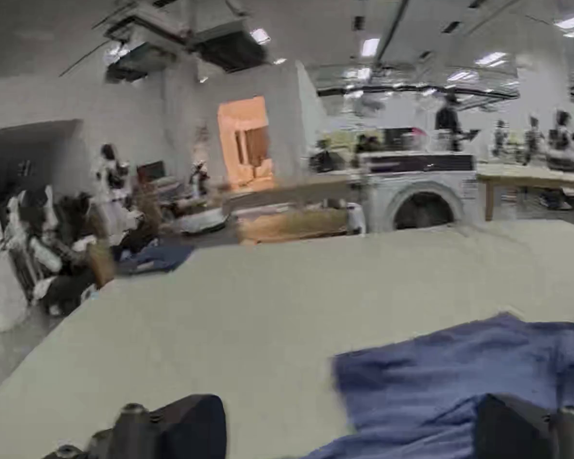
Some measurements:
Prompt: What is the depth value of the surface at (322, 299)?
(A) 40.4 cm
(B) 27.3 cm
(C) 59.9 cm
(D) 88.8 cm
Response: C

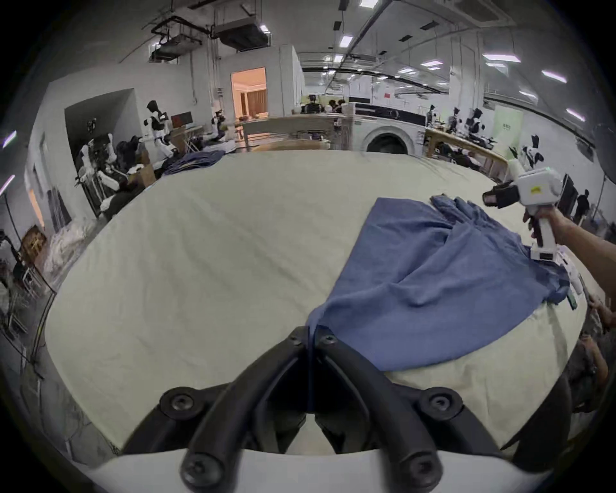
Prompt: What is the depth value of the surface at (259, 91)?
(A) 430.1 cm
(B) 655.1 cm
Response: A

